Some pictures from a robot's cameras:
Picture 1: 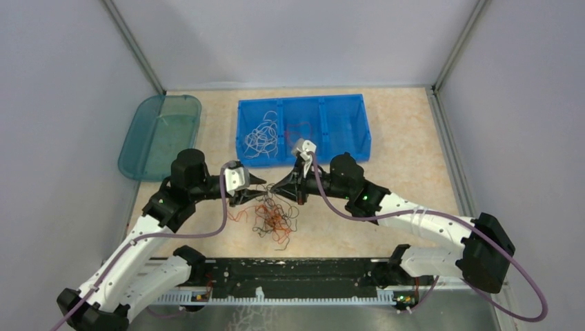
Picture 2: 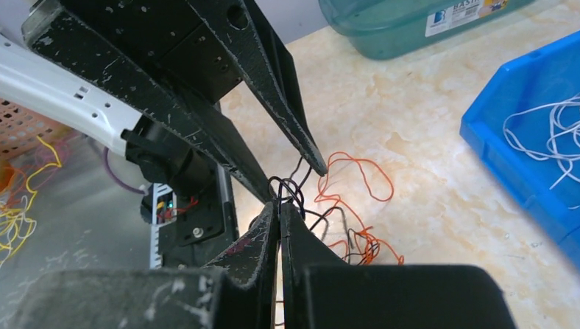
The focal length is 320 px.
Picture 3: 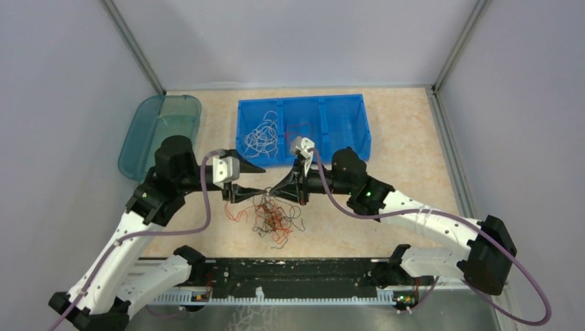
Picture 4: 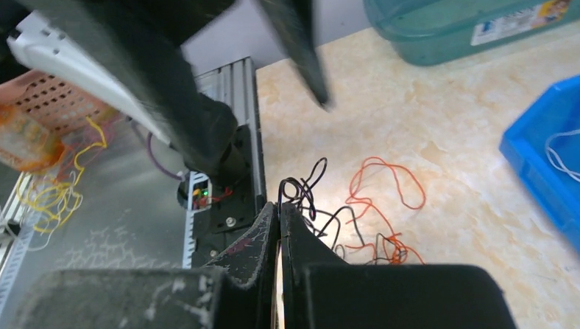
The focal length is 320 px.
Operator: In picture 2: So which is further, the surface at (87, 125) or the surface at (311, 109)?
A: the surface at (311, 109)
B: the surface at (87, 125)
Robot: A
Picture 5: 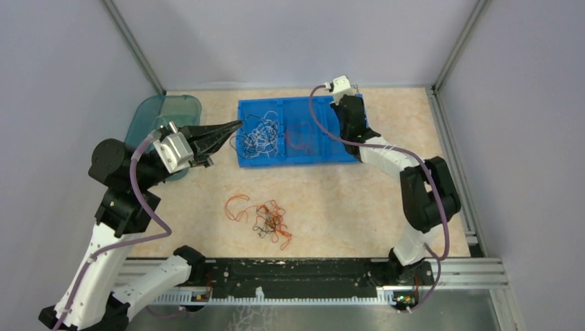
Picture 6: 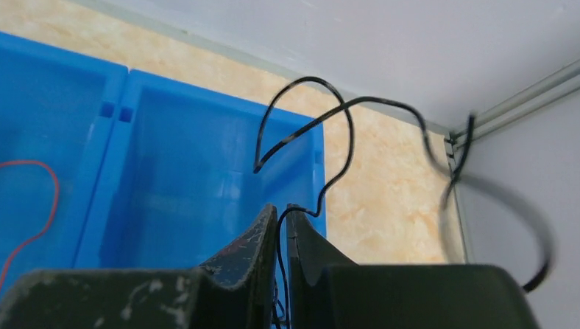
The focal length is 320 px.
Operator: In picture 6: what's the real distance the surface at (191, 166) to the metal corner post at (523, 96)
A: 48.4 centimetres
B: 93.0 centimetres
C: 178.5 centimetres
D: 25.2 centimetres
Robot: A
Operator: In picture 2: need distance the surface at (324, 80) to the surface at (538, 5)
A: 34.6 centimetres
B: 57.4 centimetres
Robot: A
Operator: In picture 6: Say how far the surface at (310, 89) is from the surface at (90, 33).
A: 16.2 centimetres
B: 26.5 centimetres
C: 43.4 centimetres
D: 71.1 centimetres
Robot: B
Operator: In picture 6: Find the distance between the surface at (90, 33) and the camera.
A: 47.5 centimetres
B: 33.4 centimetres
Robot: B
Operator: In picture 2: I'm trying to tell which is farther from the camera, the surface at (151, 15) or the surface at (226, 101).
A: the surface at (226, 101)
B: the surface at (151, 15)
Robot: A
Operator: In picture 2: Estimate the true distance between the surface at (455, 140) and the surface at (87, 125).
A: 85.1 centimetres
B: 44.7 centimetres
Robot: B
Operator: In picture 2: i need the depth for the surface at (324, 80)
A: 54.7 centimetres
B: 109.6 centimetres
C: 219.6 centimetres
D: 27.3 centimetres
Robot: A
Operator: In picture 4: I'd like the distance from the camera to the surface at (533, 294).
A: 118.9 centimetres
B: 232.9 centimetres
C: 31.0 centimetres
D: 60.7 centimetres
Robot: C
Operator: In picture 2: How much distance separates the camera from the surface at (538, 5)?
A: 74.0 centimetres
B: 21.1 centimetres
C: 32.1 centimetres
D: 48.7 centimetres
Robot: D
